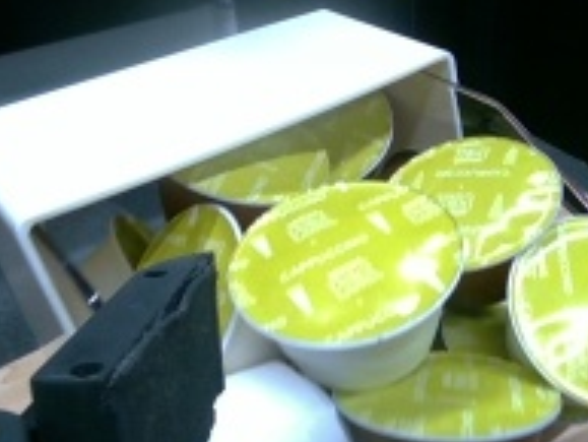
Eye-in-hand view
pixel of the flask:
no flask visible
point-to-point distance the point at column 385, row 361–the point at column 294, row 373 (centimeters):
2.3
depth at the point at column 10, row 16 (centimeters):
172.0
